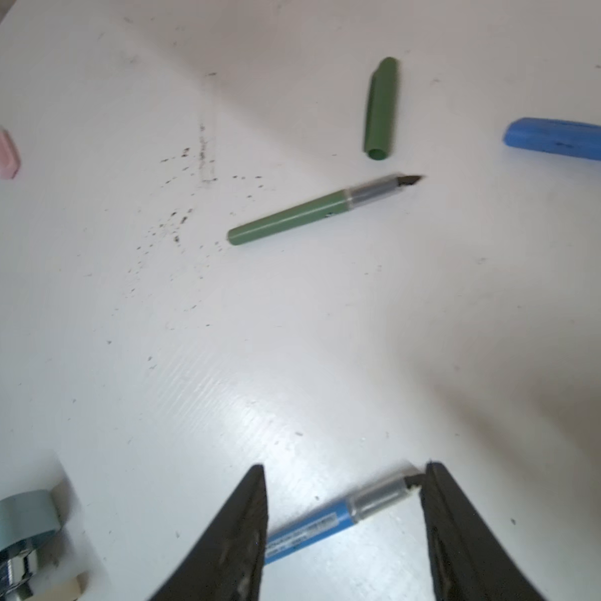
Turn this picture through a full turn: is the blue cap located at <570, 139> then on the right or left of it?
Right.

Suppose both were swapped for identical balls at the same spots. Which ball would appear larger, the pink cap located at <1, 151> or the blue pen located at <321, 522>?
The blue pen.

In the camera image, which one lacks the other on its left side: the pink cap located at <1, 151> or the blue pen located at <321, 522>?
The pink cap.

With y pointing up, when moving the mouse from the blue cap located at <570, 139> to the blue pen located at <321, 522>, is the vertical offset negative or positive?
Negative.

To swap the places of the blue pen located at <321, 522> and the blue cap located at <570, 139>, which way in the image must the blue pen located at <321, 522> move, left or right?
Right.

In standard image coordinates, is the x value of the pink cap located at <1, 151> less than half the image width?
Yes.

